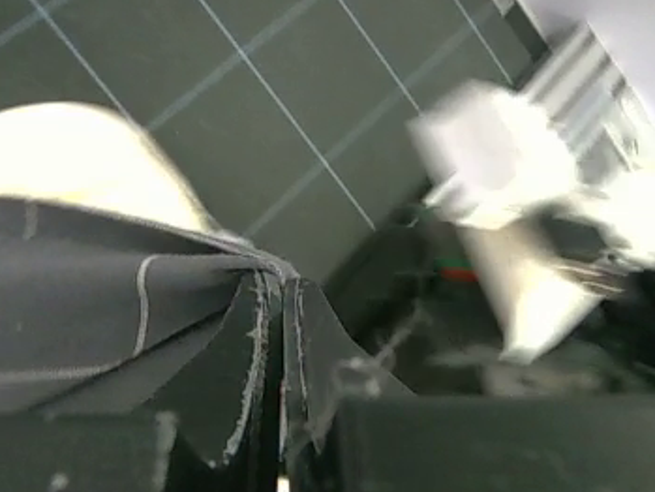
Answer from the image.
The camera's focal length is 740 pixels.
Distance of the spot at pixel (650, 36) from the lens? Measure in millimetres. About 705 mm
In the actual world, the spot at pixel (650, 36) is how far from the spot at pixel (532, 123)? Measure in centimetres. About 59 cm
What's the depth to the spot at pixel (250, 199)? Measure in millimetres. About 567 mm
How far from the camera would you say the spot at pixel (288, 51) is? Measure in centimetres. About 59 cm
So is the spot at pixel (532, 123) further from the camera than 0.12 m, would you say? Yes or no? Yes
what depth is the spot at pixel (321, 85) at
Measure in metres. About 0.60 m
